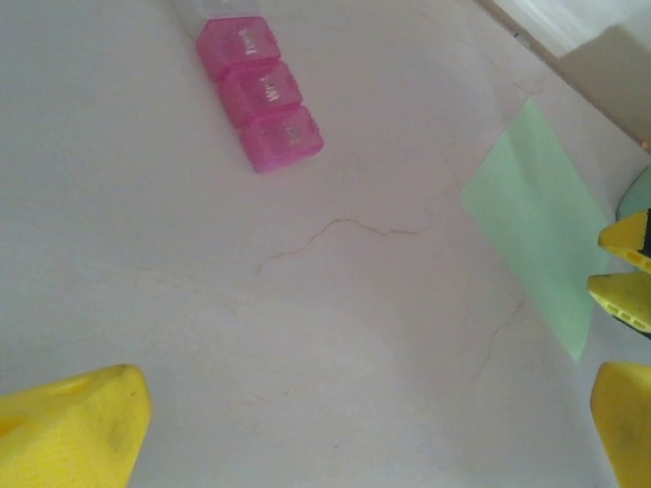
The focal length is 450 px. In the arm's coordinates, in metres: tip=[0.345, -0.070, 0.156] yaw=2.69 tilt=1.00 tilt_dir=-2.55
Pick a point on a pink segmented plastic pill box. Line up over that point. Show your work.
Pink segmented plastic pill box: at (257, 107)
Going straight down, the gripper lands at: (175, 389)
Error right in the picture ≈ 0.016 m
Error up in the picture ≈ 0.142 m
Picture right, in the arm's axes = (cos(yaw), sin(yaw)) = (cos(2.69), sin(2.69)) = (-0.900, 0.436)
Picture up, in the arm's axes = (-sin(yaw), cos(yaw)) = (-0.436, -0.900)
Move = error right · picture right + error up · picture up = 0.016 · (-0.900, 0.436) + 0.142 · (-0.436, -0.900) = (-0.076, -0.121) m
Goal = tip + move = (0.345, -0.070) + (-0.076, -0.121) = (0.269, -0.191) m
Distance to move = √((-0.076)² + (-0.121)²) = 0.143 m
Lined up before moving (within 0.02 m)? 0.143 ≥ 0.02, so no
